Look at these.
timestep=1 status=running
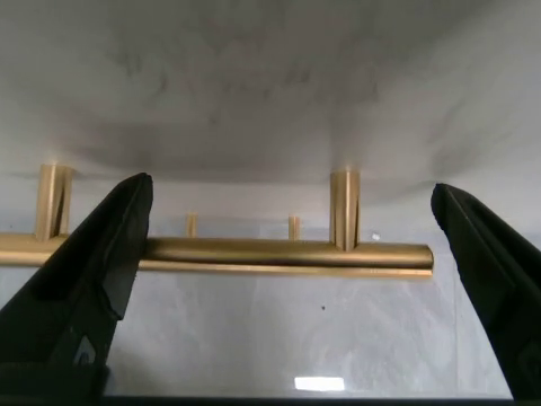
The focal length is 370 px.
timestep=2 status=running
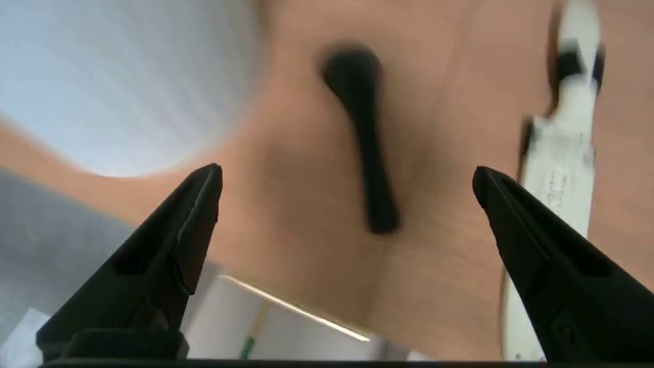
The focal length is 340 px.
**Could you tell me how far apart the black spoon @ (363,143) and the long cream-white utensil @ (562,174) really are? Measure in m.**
0.14 m

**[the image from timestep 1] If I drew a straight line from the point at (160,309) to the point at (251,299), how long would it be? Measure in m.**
0.13 m

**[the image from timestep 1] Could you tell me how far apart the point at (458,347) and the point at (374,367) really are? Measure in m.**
0.12 m

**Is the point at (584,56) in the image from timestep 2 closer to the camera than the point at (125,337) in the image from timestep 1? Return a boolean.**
true

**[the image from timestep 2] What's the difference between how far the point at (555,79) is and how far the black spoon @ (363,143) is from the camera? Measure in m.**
0.05 m

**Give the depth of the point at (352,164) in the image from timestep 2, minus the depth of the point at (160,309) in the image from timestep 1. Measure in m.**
-0.29 m

